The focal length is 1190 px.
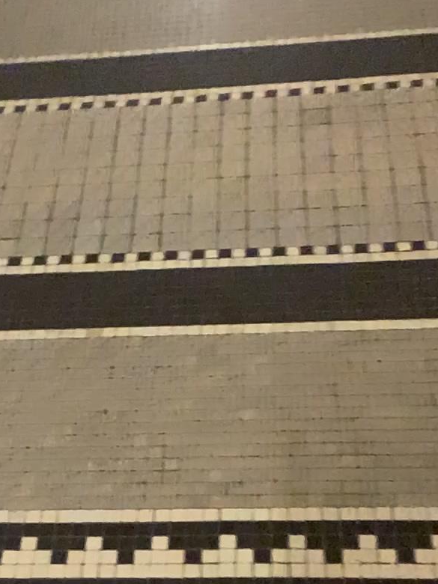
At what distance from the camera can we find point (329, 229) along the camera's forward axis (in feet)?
5.96

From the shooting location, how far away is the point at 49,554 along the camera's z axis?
1388mm

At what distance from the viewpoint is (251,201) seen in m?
1.87

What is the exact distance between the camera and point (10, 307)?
1727 millimetres

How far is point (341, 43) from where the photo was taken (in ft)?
7.20

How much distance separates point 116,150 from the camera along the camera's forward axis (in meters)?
1.99

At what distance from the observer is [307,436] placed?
1.51 meters

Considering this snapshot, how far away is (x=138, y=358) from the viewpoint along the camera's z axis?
163 centimetres

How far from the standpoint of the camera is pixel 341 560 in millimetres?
1364
